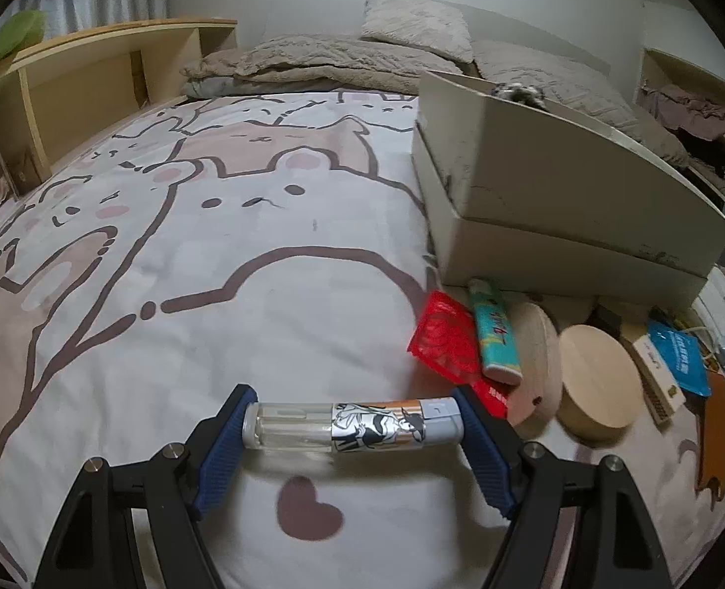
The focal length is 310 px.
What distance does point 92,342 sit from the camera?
0.408ft

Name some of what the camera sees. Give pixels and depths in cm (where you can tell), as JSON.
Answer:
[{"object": "beige cardboard box", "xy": [567, 202], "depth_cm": 14.0}, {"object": "bear-printed bedspread", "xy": [215, 247], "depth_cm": 19.8}, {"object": "teal lighter", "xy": [495, 336], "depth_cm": 13.4}, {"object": "blue sachet", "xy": [678, 358]}, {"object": "small pale wooden brush", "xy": [656, 376]}, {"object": "red packet", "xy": [445, 339], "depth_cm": 13.5}]

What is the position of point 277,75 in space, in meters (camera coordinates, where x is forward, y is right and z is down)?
(0.663, -0.229, -0.615)

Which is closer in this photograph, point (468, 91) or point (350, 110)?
point (468, 91)

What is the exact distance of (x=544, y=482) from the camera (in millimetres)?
55

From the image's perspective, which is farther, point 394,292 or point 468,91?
point 394,292

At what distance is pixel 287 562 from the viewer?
72mm

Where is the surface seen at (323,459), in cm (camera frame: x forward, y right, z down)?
(10.5, -1.5, 6.4)

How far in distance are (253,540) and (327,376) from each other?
0.260ft

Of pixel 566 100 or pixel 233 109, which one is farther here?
pixel 566 100

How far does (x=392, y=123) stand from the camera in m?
0.482

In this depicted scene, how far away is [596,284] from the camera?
0.576 ft

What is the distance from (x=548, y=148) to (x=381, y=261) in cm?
12.7

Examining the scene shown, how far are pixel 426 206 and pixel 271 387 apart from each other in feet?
0.653

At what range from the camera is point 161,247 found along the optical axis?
0.194 meters

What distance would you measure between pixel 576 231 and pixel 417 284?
110mm

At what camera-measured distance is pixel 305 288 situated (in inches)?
6.94

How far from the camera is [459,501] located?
9.3cm
